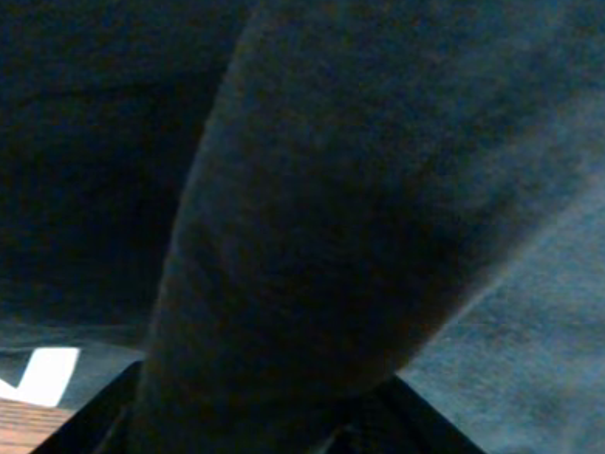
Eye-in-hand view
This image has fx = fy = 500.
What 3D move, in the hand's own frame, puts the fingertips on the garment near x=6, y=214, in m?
0.055 left, 0.023 up and 0.027 forward
